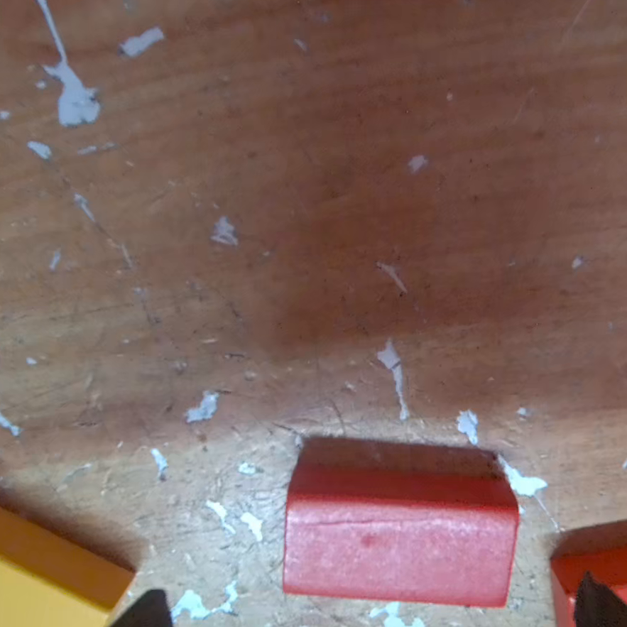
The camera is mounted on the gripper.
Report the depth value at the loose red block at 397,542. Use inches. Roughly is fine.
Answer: Estimated at 5 in.
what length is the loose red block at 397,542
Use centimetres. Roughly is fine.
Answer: around 6 cm
